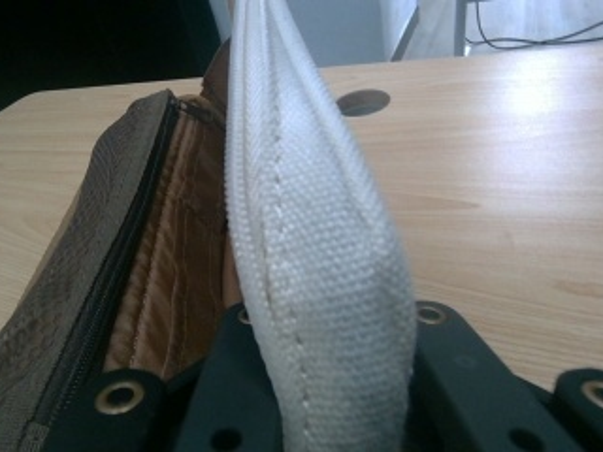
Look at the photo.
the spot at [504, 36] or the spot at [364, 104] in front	The spot at [364, 104].
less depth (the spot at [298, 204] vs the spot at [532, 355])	The spot at [298, 204].
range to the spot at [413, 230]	24 centimetres.
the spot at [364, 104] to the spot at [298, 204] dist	32 centimetres.
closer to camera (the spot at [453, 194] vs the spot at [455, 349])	The spot at [455, 349].
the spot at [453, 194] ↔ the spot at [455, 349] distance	20 centimetres.
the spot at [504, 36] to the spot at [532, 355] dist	203 centimetres.
